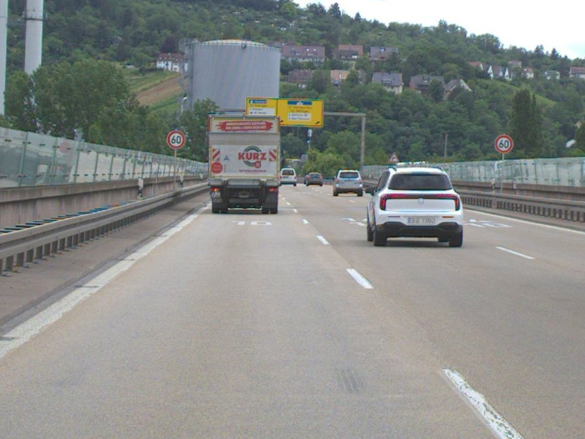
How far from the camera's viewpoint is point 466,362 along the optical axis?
17454mm

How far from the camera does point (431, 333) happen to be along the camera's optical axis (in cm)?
2062

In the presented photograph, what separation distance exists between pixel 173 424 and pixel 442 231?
1242 inches

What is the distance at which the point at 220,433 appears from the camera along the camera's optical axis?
12.6 meters

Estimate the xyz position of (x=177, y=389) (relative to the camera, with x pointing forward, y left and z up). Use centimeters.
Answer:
(1514, 81, -118)

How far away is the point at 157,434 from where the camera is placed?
41.1ft

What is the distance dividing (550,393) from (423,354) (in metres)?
3.28

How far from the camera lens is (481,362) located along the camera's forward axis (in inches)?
685

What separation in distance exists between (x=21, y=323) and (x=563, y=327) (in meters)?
5.38

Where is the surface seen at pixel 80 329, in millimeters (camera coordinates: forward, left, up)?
(20532, 2014, -1037)

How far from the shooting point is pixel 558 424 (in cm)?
1315

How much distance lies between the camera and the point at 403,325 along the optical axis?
21596 mm

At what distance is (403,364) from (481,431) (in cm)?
444

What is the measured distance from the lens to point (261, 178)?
76.2m

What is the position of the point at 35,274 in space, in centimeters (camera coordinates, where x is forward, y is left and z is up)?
(2860, 339, -72)

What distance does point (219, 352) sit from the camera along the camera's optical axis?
1828cm

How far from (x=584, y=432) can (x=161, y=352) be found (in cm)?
616

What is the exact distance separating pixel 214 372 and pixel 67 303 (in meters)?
8.48
